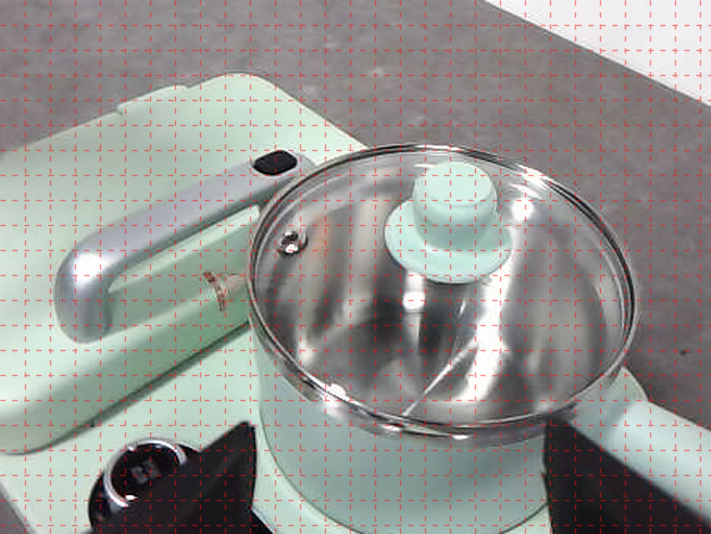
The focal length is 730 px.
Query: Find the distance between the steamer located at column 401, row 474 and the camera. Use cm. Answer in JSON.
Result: {"value_cm": 26.5}
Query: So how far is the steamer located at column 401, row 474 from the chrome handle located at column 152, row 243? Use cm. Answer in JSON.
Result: {"value_cm": 15.1}
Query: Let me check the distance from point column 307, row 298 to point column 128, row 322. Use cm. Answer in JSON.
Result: {"value_cm": 8.6}
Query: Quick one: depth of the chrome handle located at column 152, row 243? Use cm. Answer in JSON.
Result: {"value_cm": 32.8}
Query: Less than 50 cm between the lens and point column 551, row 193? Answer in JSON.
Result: {"value": true}
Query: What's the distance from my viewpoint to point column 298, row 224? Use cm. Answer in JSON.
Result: {"value_cm": 31.8}
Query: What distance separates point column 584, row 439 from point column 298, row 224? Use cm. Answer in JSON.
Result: {"value_cm": 22.1}
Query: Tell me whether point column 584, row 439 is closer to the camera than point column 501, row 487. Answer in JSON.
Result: {"value": true}
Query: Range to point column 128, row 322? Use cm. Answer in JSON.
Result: {"value_cm": 33.6}
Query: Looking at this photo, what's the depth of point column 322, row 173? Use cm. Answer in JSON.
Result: {"value_cm": 32.5}
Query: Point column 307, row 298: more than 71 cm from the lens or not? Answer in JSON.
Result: {"value": false}
